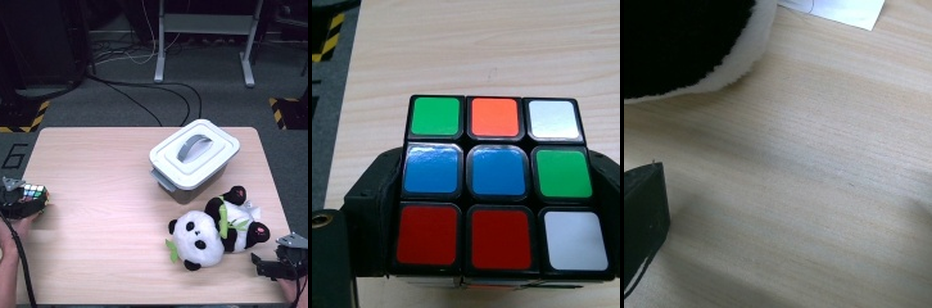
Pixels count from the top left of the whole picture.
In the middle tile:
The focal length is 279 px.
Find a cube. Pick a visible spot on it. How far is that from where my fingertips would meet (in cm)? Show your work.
Where the fingertips would meet: pixel (491, 169), depth ≈ 11.2 cm
Cube: pixel (497, 184), depth ≈ 7.9 cm
Forward = object depth - fingertip depth = 7.9 - 11.2 = -3.3 cm
Right of the fingertips ≈ -0.1 cm
Down from the fingertips ≈ 0.2 cm
Straight-line distance = sqrt(forward^2 + right^2 + down^2) = sqrt((-3.3)^2 + (-0.1)^2 + 0.2^2) = 3.3 cm
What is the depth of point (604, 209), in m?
0.075
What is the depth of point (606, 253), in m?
0.070
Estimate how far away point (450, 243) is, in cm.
7.0
